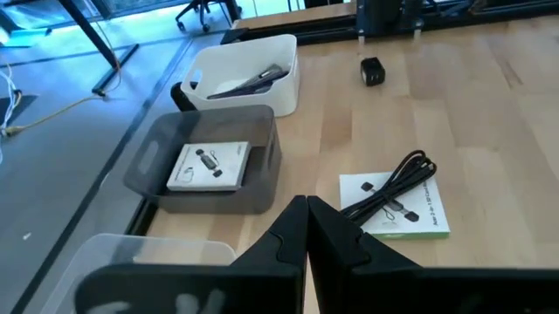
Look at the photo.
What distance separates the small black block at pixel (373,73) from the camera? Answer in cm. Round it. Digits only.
48
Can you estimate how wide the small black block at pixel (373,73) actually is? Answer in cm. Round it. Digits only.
4
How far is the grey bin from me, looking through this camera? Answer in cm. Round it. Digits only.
44
